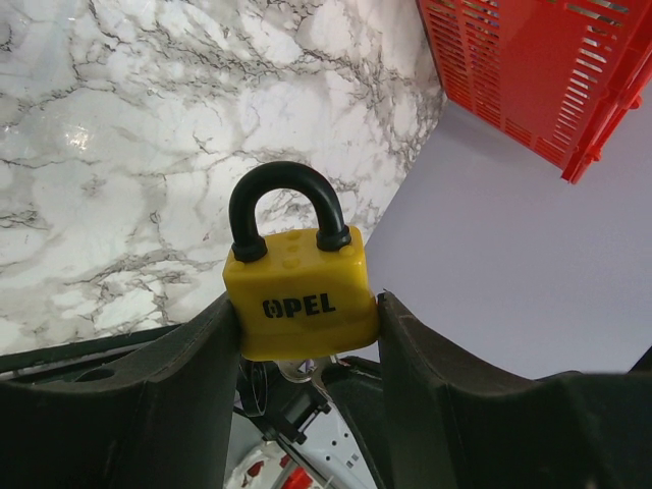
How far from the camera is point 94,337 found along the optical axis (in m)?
0.344

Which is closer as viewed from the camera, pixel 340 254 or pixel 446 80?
pixel 340 254

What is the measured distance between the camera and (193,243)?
14.85 inches

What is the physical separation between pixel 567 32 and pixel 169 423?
0.386 metres

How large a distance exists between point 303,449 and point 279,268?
432mm

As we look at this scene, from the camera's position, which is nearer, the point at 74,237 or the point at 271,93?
the point at 74,237

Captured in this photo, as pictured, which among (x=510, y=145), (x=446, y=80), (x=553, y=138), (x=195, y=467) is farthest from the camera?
(x=510, y=145)

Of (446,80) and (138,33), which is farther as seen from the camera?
(446,80)

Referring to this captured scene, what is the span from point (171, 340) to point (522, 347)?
27.44 inches

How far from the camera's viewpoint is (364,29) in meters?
0.398

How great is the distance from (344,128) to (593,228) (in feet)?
1.460

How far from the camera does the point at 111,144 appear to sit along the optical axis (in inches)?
10.24

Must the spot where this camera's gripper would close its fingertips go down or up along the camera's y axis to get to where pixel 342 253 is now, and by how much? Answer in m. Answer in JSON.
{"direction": "up", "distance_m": 0.018}

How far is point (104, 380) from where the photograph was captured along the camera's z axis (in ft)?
0.230

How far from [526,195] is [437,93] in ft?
0.753

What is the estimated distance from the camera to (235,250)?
122 mm

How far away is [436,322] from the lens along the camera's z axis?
2.416 feet

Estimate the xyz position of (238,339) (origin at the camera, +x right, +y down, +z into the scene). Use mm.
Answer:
(-24, 24, 105)

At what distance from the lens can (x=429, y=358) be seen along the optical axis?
84mm

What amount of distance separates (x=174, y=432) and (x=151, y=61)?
0.834 ft

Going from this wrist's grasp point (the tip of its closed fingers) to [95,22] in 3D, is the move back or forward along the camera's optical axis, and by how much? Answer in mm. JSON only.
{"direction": "forward", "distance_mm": 66}

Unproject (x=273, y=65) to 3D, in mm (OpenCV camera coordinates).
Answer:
(-46, -154, 332)

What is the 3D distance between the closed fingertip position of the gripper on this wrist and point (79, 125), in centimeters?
19.3

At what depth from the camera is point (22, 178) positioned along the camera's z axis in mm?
230

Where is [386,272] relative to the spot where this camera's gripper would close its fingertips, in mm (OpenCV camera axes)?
(119, 26, 631)

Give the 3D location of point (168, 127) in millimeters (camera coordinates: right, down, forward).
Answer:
(-116, -88, 287)

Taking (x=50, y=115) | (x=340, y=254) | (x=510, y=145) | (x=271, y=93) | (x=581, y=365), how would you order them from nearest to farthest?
(x=340, y=254) < (x=50, y=115) < (x=271, y=93) < (x=581, y=365) < (x=510, y=145)
